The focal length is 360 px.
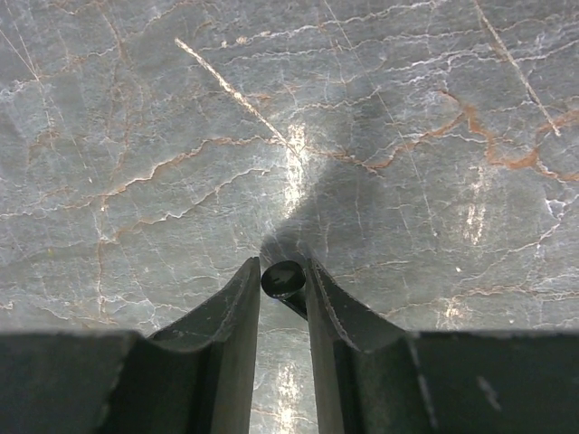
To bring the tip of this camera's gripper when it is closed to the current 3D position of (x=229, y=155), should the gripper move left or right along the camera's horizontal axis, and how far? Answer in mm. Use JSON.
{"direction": "left", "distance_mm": 23}

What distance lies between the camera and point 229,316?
0.088 metres

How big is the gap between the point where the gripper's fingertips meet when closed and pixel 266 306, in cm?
2.6

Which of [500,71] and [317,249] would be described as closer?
[500,71]

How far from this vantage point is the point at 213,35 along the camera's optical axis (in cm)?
13.7

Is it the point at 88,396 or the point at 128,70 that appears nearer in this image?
the point at 88,396

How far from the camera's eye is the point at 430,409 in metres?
0.033

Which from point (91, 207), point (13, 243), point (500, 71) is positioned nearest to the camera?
point (500, 71)

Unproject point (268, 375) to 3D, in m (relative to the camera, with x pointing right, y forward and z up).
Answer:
(-0.010, 0.174, -0.078)

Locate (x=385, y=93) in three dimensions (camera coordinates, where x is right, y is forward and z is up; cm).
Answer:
(3.5, 12.7, 4.5)

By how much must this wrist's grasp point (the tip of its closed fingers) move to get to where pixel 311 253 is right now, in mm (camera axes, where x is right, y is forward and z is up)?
(12, 2, 5)

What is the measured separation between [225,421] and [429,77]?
12.0cm

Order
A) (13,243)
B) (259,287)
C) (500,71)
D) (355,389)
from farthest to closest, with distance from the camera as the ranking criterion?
1. (13,243)
2. (259,287)
3. (500,71)
4. (355,389)

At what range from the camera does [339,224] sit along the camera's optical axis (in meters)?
0.144

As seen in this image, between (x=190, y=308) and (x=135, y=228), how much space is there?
0.156 ft

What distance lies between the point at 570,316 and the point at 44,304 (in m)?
0.256

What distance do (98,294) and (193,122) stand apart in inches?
4.33

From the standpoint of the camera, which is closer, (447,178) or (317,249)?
(447,178)

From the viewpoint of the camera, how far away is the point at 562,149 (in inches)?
4.63

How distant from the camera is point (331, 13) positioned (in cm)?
12.4

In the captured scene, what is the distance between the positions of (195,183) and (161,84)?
0.142 feet

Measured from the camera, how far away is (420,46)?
0.120m

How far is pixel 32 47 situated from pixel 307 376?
19.8 centimetres

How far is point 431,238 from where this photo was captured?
0.136 m

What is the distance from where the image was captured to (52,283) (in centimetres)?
19.5

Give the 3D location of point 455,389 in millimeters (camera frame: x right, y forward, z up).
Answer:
(15, 31, -15)

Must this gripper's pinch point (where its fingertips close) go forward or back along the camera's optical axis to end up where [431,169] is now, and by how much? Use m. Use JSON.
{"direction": "back", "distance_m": 0.019}
